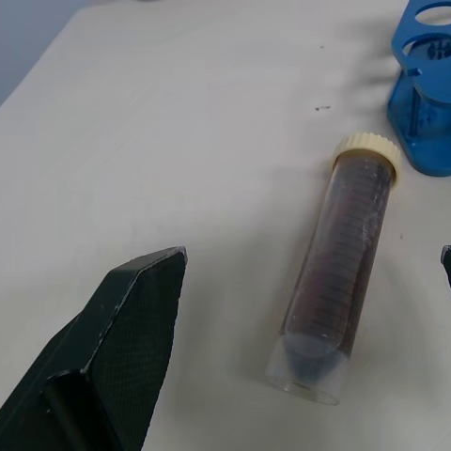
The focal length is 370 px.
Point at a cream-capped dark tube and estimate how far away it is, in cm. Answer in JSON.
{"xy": [312, 351], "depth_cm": 12.2}
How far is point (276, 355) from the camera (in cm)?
12.8
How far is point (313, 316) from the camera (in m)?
0.127
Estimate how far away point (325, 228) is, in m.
0.154
